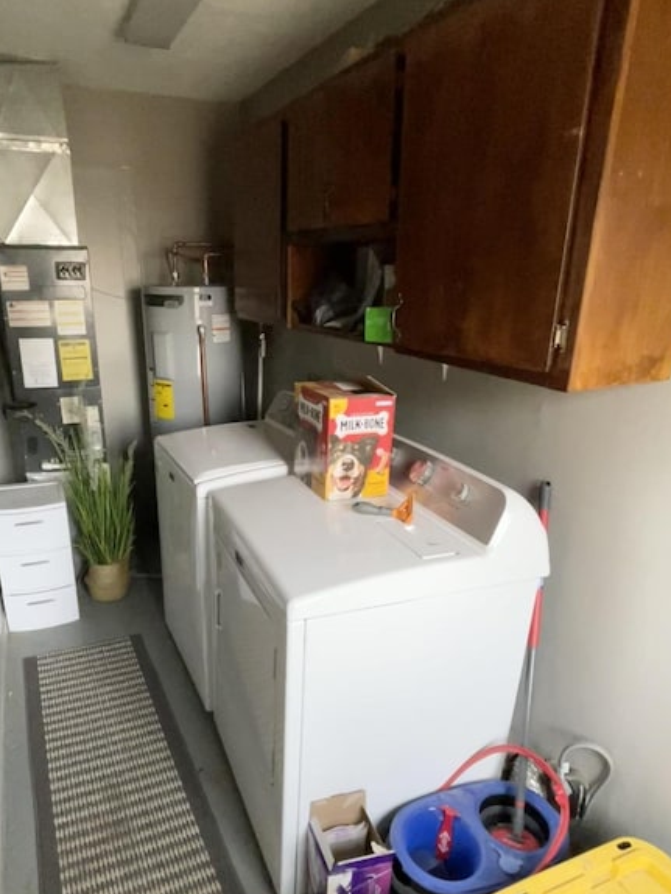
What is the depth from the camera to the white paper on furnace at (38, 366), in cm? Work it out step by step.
Opposite edges: (38, 338), (38, 389)
Physical size across the view ≈ 25.0 cm
Apparent size = 389 − 338 = 51 px
Focal length ≈ 590 px
Depth = focal length × physical size / apparent size = 590 × 25.0 / 51 = 289.2 cm
